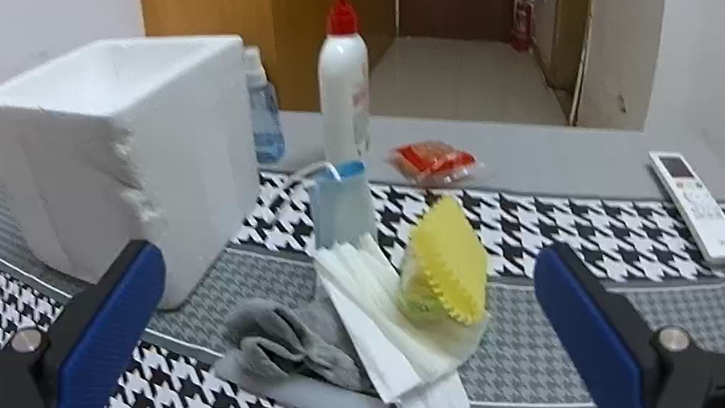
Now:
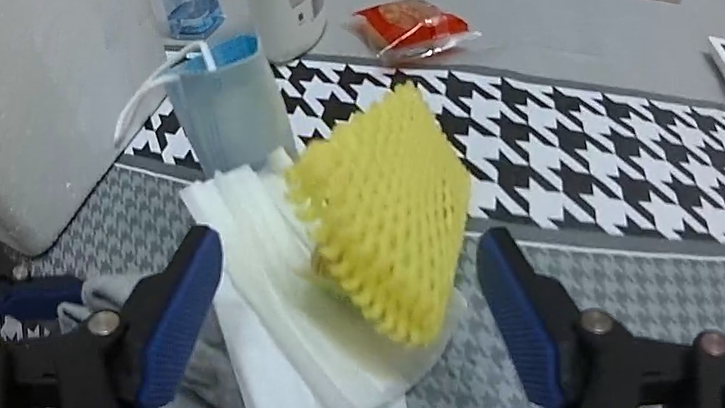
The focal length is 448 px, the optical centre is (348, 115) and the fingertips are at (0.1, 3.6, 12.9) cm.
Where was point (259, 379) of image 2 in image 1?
[380, 357]
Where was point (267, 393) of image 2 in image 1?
[386, 363]
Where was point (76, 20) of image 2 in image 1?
[217, 140]
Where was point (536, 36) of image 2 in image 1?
[522, 164]
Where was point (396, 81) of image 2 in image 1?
[429, 198]
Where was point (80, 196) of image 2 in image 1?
[204, 269]
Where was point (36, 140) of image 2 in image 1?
[188, 221]
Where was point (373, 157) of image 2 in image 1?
[445, 228]
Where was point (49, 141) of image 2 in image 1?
[195, 224]
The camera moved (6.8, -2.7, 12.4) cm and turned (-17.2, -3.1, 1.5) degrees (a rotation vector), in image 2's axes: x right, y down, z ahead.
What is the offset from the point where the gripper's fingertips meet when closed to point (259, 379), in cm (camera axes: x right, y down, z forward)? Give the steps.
Match in image 1: (380, 357)
Lens distortion: significant, but it mostly cancels in the depth
Corrected for the turn = (380, 357) rotated by (17.2, 3.1, -1.5) degrees = (404, 203)
Shift in y = 203 − 379 = -176 px
Pixels from centre = 203 − 115 = 88 px
Depth = (focal length × move down − pixels from centre × move ahead) / shift = (448 × (-2.7) − 88 × 12.4) / (-176) = (-1209.6 − 1091.2) / (-176) = -2300.8 / (-176) = 13.1 cm
Right of the camera ≈ -3.0 cm
Down from the camera ≈ 8.9 cm
From the fingertips = (right, down, depth) − fingertips = (-3.0, 8.9, 13.1) − (0.1, 3.6, 12.9) = (-3.1, 5.3, 0.2) cm
Between the fingers? no
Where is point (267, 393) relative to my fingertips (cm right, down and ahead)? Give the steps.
Match in image 1: (386, 363)
Lens distortion: significant, but it mostly cancels in the depth
Corrected for the turn = (386, 363) rotated by (17.2, 3.1, -1.5) degrees = (410, 208)
Shift in y = 208 − 393 = -185 px
Pixels from centre = 208 − 115 = 93 px
Depth = (focal length × move down − pixels from centre × move ahead) / shift = (448 × (-2.7) − 93 × 12.4) / (-185) = (-1209.6 − 1153.2) / (-185) = -2362.8 / (-185) = 12.8 cm
Right of the camera ≈ -2.7 cm
Down from the camera ≈ 9.3 cm
From the fingertips = (right, down, depth) − fingertips = (-2.7, 9.3, 12.8) − (0.1, 3.6, 12.9) = (-2.8, 5.7, -0.1) cm
Between the fingers? no
